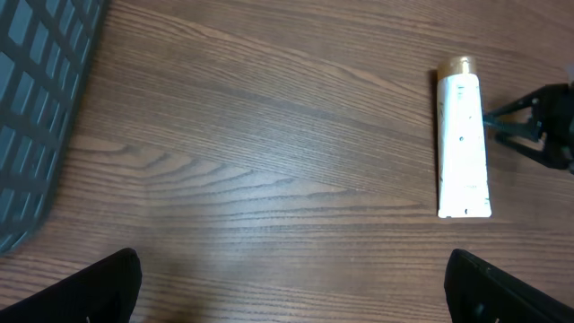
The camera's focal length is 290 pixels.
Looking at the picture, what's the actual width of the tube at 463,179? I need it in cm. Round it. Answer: 6
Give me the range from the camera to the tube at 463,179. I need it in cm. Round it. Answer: 37
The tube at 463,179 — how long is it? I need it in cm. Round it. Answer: 21
